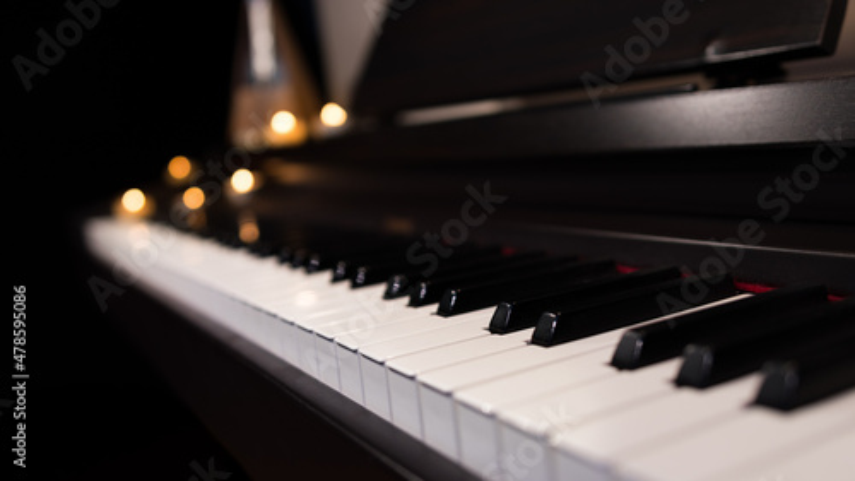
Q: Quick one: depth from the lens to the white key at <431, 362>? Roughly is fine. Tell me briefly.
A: About 357 millimeters.
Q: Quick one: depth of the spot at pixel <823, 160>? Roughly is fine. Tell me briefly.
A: About 385 millimeters.
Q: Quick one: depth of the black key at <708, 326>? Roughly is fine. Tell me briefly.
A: About 341 millimeters.
